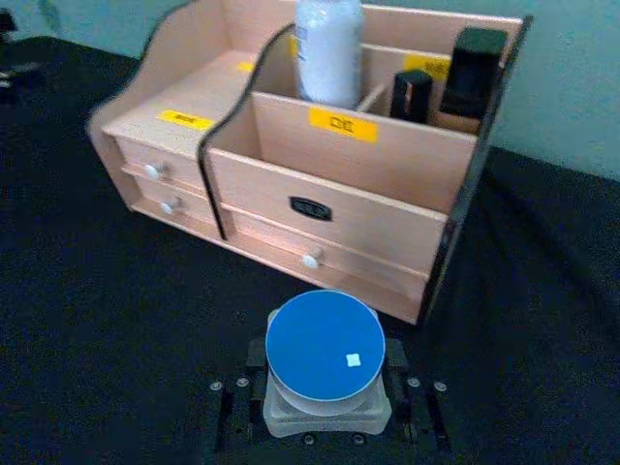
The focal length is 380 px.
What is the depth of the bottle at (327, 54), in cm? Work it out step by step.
Physical size ≈ 4.1 cm
Endpoints: (298, 54), (360, 54)
Size in the image = 360 - 298 = 62 px
Distance = focal length · physical size / size in the image = 380 · 4.1 / 62 = 25.1 cm
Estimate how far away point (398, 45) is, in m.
0.311
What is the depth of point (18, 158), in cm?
43.1
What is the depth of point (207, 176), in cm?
26.3
